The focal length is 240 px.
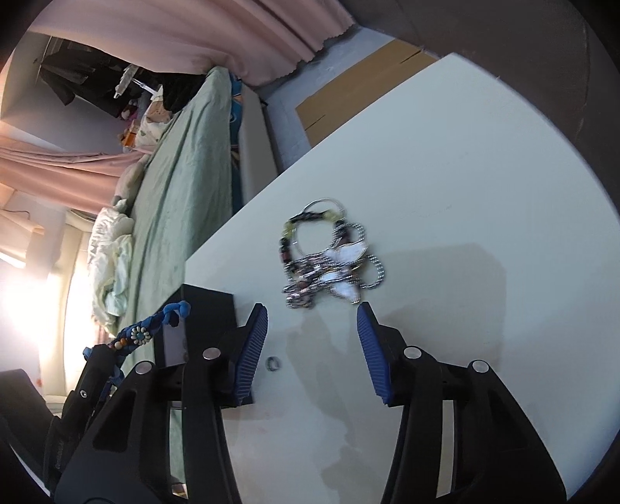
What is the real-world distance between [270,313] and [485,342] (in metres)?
0.167

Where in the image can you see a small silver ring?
(273, 363)

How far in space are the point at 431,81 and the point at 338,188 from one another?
0.132 metres

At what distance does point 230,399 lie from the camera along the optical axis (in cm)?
6.4

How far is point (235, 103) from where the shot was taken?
35.00 inches

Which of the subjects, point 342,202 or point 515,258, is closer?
point 515,258

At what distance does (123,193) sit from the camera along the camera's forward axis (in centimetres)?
128.9

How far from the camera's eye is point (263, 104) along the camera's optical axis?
1.332 m

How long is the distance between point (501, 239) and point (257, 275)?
0.203 m

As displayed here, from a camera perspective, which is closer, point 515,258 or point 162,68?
point 515,258

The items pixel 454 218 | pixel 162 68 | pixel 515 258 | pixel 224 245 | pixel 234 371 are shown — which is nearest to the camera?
pixel 234 371

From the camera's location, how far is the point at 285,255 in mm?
202

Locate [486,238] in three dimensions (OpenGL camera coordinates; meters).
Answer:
(0.100, 0.006, -0.108)

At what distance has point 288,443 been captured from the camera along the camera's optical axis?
0.149 meters

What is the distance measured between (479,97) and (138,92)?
2927 mm

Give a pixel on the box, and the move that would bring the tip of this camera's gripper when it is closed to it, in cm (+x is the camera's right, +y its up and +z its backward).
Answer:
(209,310), offset (-9.6, -2.3, -7.7)

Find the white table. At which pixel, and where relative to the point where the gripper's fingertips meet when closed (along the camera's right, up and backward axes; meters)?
(446, 175), offset (0.087, 0.084, -0.003)

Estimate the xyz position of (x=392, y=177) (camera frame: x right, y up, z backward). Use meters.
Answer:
(0.059, 0.050, -0.159)

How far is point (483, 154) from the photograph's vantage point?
0.116 metres

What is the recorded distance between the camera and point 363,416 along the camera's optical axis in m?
0.124
